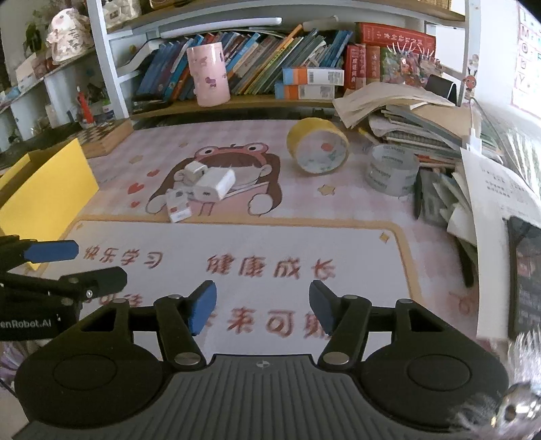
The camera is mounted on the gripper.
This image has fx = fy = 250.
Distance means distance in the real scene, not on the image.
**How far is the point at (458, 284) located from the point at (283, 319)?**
My estimate is 203mm.

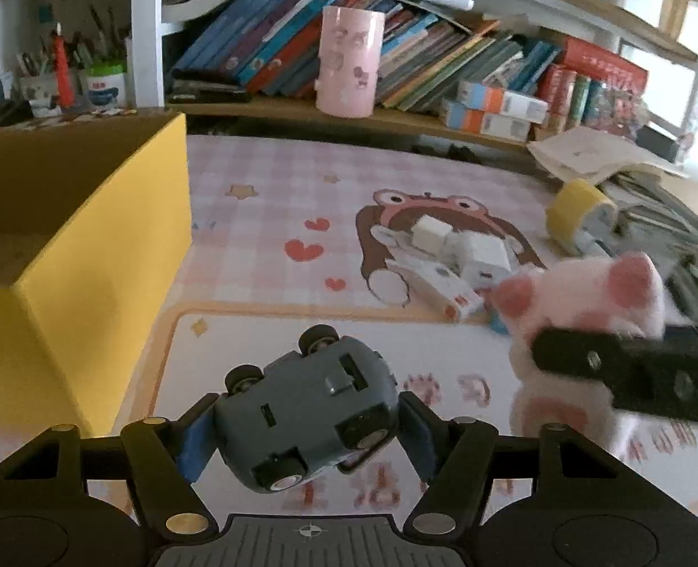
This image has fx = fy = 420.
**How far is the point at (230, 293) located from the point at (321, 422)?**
My estimate is 212mm.

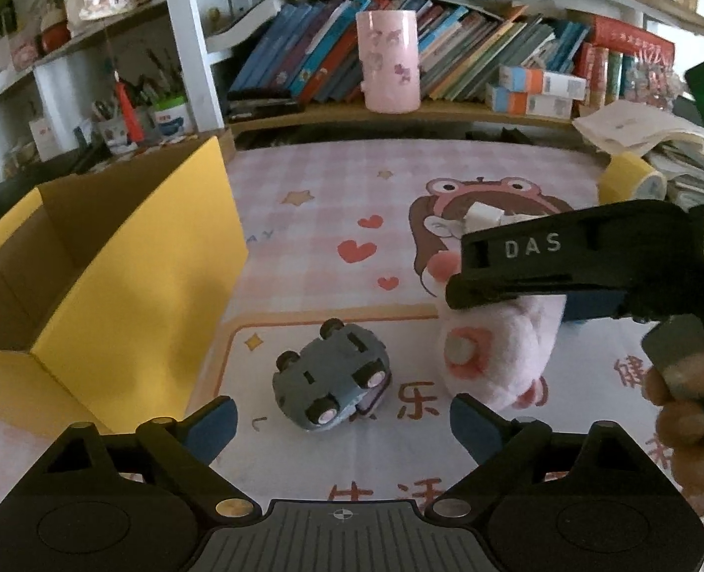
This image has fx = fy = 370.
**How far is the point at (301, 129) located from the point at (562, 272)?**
My estimate is 558mm.

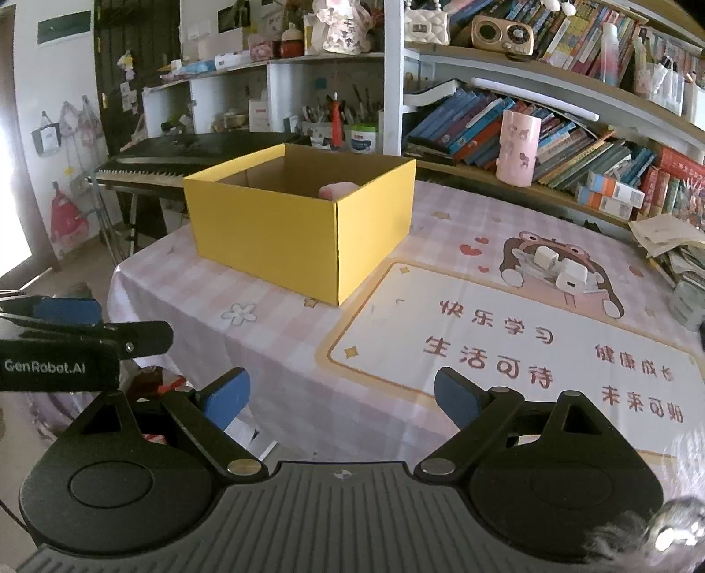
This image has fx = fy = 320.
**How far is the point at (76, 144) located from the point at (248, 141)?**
My estimate is 1927mm.

